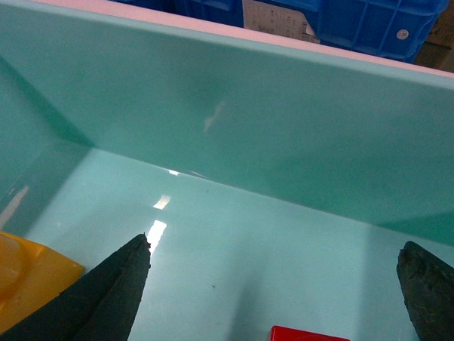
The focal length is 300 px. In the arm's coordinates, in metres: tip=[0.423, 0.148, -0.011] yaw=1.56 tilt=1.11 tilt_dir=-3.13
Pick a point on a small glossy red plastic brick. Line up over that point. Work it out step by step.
Small glossy red plastic brick: at (285, 339)
Where the gripper would land: (265, 295)
Offset right in the image ~ 0.006 m
Offset up in the image ~ -0.025 m
Image right, in the arm's axes = (cos(yaw), sin(yaw)) = (cos(1.56), sin(1.56)) = (0.011, 1.000)
Image up, in the arm's axes = (-sin(yaw), cos(yaw)) = (-1.000, 0.011)
Move = offset right * image right + offset up * image up = 0.006 * (0.011, 1.000) + (-0.025) * (-1.000, 0.011) = (0.025, 0.006) m
Goal = tip + move = (0.423, 0.148) + (0.025, 0.006) = (0.448, 0.154) m
Length of the move = sqrt(0.025**2 + 0.006**2) = 0.026 m
Lined up already (within 0.02 m)? 0.026 >= 0.02, so no
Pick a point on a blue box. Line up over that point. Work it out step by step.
Blue box: at (388, 23)
Where the gripper would land: (265, 295)
Offset right in the image ~ 0.120 m
Offset up in the image ~ 0.245 m
Image right, in the arm's axes = (cos(yaw), sin(yaw)) = (cos(1.56), sin(1.56)) = (0.011, 1.000)
Image up, in the arm's axes = (-sin(yaw), cos(yaw)) = (-1.000, 0.011)
Move = offset right * image right + offset up * image up = 0.120 * (0.011, 1.000) + 0.245 * (-1.000, 0.011) = (-0.244, 0.123) m
Goal = tip + move = (0.423, 0.148) + (-0.244, 0.123) = (0.179, 0.271) m
Length of the move = sqrt((-0.244)**2 + 0.123**2) = 0.273 m
Lined up already (within 0.02 m)? 0.273 >= 0.02, so no
